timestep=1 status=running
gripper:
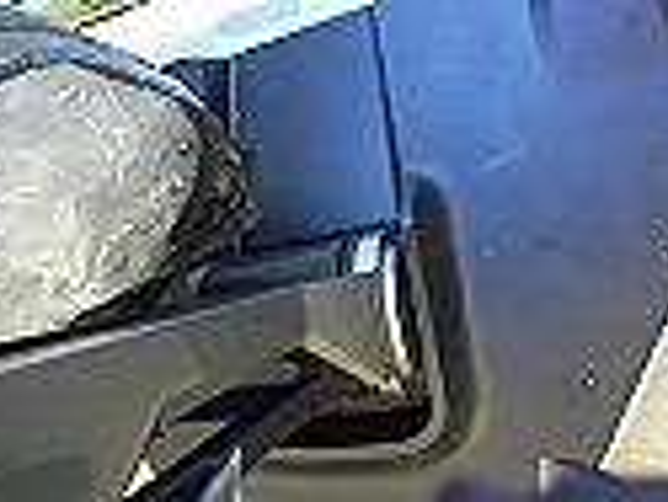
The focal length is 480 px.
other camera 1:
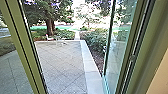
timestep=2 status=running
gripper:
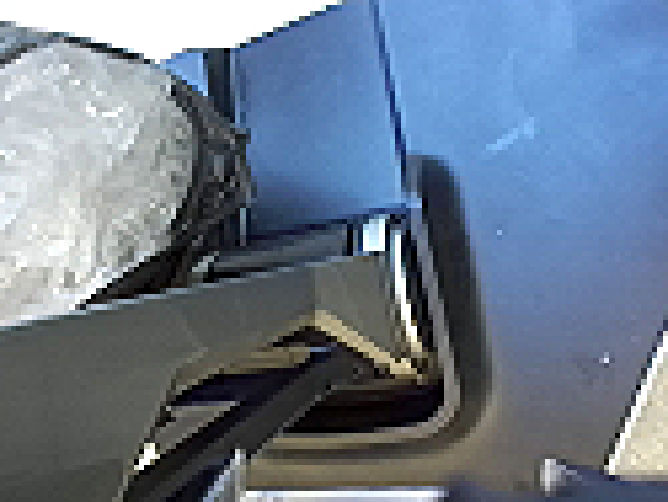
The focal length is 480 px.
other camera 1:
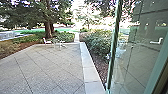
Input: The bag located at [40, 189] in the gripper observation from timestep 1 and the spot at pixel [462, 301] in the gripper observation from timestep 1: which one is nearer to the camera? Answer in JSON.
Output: {"result": "bag located at [40, 189] in the gripper observation from timestep 1"}
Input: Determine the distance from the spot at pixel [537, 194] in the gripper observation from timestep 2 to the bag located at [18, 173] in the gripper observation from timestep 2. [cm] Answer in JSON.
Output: {"result_cm": 33.7}
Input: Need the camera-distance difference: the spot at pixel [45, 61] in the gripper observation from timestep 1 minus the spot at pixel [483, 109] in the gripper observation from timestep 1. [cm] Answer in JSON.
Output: {"result_cm": -17.8}
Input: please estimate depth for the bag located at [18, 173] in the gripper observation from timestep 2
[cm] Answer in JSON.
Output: {"result_cm": 23.0}
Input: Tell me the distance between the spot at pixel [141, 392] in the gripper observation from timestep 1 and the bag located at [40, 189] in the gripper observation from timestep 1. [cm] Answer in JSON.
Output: {"result_cm": 12.7}
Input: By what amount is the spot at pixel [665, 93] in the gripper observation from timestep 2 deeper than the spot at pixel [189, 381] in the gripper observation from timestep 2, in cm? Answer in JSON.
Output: {"result_cm": 18.8}
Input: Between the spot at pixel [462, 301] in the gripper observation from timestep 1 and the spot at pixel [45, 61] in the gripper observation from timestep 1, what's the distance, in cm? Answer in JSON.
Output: {"result_cm": 30.3}
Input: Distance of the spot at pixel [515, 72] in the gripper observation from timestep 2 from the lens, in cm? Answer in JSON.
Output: {"result_cm": 39.1}
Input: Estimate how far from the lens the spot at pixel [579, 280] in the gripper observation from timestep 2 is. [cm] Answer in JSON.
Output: {"result_cm": 35.2}
